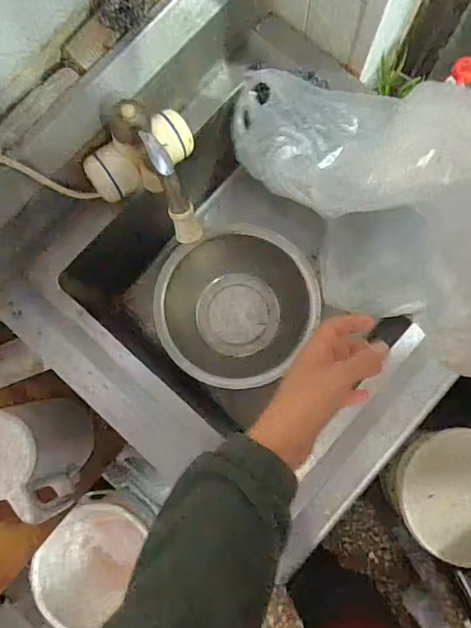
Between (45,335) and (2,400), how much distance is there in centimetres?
35.4

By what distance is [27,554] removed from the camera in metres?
0.901

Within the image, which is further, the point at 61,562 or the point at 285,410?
the point at 61,562

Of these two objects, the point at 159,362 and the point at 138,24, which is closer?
the point at 138,24

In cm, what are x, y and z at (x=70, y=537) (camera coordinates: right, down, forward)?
(-38.8, 52.5, 109.9)

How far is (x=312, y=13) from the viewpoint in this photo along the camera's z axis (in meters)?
0.658

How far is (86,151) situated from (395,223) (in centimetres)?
40.9

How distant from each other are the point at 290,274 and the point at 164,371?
30.2 centimetres

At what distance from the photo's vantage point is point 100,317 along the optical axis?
0.710m

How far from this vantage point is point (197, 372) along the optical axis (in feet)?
2.569

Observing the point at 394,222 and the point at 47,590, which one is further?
the point at 47,590

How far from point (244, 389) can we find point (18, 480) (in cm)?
36.7

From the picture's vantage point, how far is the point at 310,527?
58.8 cm

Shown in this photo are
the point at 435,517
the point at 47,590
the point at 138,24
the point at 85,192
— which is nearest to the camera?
the point at 138,24

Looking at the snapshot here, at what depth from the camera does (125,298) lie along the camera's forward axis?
72.4 centimetres

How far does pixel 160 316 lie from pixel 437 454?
510 mm

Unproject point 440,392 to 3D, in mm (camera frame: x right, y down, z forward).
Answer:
(267, 102, 607)

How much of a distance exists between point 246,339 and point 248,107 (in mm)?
409

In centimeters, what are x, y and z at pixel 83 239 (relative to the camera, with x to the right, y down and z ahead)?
(-21.5, -10.5, 66.2)

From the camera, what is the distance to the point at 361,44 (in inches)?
24.82

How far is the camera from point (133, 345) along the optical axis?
0.742 meters

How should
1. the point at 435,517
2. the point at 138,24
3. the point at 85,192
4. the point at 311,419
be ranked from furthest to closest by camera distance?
the point at 435,517 > the point at 85,192 > the point at 138,24 > the point at 311,419

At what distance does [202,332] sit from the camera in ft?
2.852
